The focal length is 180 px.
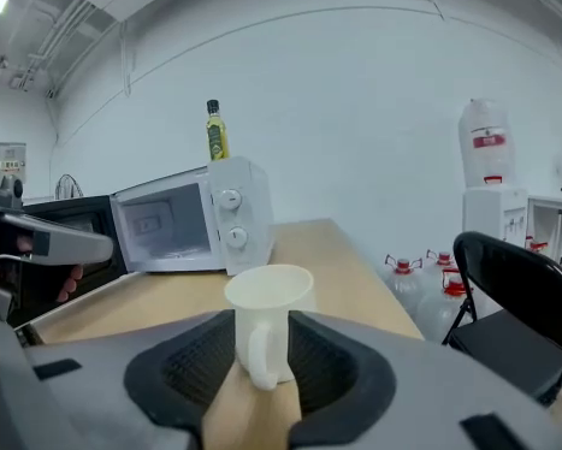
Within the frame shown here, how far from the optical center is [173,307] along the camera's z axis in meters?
0.277

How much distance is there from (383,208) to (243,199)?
35.00 inches

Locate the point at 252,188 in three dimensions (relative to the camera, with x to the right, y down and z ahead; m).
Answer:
(-0.054, -0.069, 0.332)

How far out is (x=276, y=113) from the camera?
931 mm

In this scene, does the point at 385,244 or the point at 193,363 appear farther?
the point at 385,244

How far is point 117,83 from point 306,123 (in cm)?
174.3

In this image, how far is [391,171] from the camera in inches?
35.75

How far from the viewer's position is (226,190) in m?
0.322

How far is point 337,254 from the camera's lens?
450mm

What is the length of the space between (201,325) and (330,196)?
971mm

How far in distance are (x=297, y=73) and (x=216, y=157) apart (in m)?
0.869

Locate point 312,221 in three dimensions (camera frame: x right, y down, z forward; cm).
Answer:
(16.6, -1.5, 96.0)

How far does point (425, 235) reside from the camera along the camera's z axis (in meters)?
0.938

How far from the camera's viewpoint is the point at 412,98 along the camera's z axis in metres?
0.811

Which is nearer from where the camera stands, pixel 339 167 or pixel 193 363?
pixel 193 363

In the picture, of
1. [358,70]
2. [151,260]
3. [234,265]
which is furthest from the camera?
[358,70]

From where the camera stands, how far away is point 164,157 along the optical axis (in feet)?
3.495

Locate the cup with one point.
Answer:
(267, 313)
